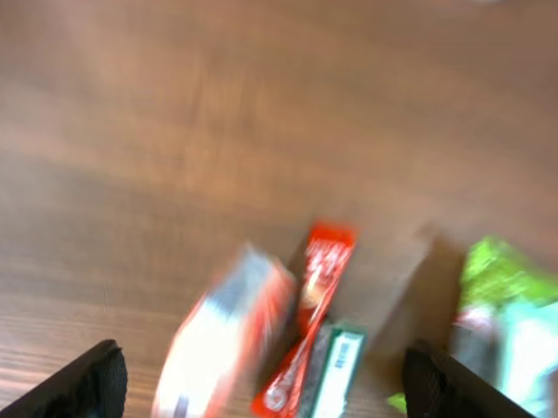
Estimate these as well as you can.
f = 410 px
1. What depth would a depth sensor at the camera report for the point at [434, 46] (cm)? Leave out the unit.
33.3
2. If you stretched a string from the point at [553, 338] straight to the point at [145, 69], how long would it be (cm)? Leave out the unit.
36.2
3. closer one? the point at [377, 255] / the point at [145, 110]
point at [145, 110]
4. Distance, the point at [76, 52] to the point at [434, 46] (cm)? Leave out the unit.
26.6
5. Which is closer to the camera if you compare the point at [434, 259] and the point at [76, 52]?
point at [76, 52]
